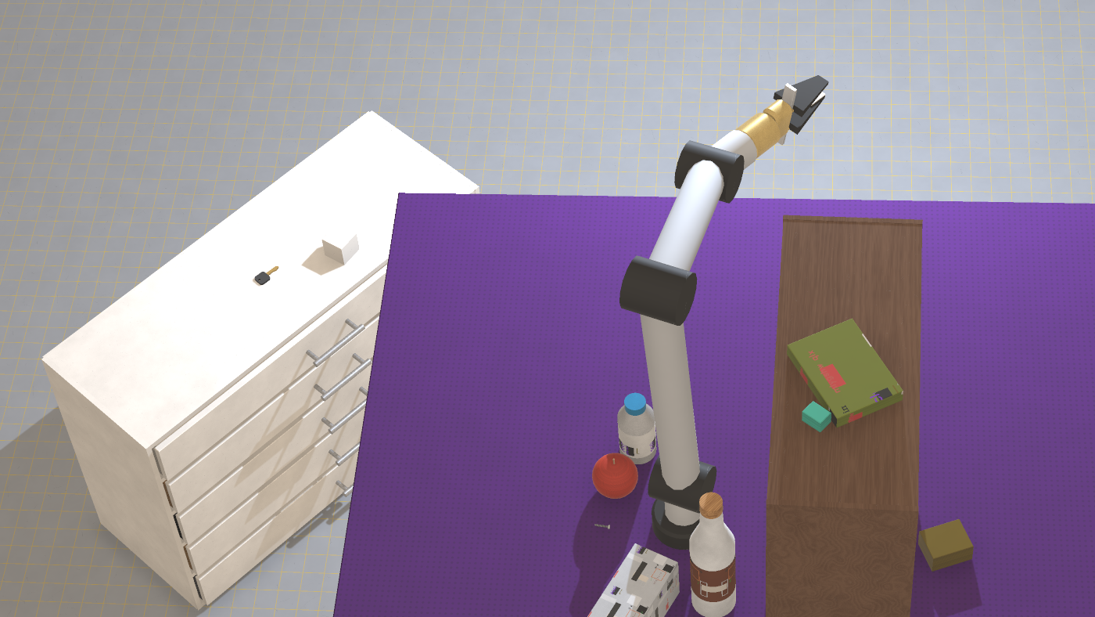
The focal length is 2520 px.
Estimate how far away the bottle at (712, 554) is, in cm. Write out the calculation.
Actual size ≈ 5.8 cm
Edge pixels: (690, 555), (735, 554)
Size in pixels = √((735 − 690)² + (555 − 554)²) = 45 px
Depth = focal length × actual size ÷ size in pixels = 2520 × 5.8 ÷ 45 = 324.8 cm
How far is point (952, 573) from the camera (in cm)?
340.7
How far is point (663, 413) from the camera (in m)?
3.21
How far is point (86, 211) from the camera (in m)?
5.06
